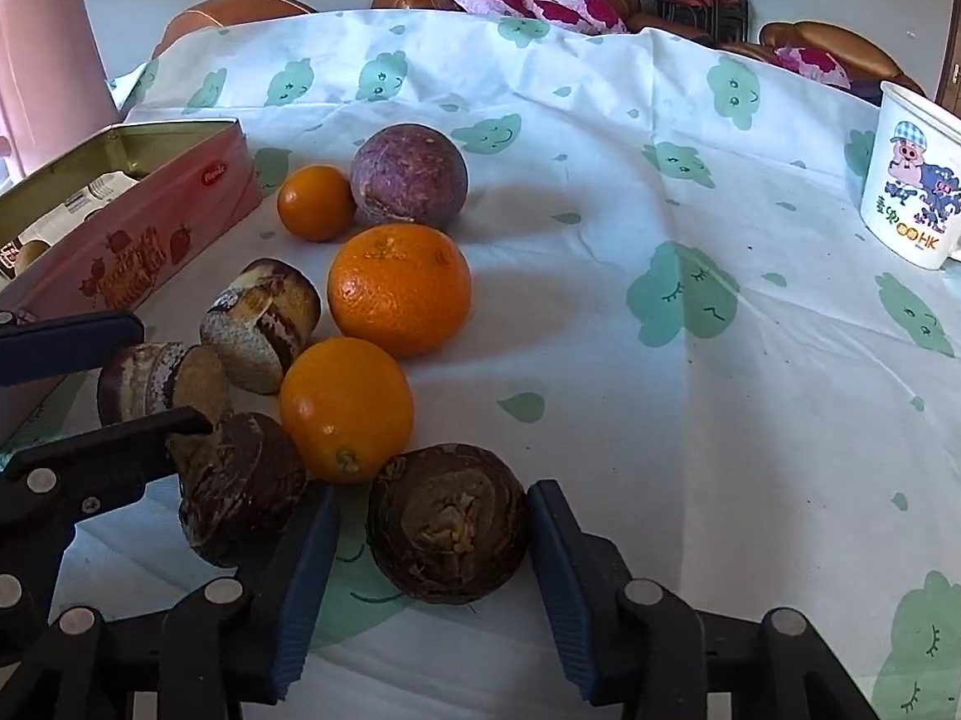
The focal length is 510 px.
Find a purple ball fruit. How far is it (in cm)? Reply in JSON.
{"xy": [410, 176], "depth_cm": 18.9}
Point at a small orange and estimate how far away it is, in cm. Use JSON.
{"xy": [316, 203], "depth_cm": 20.7}
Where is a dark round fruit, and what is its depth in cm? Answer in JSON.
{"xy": [448, 521], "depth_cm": 10.3}
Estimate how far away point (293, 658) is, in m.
0.072
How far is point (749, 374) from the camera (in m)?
0.150
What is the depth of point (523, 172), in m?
0.264
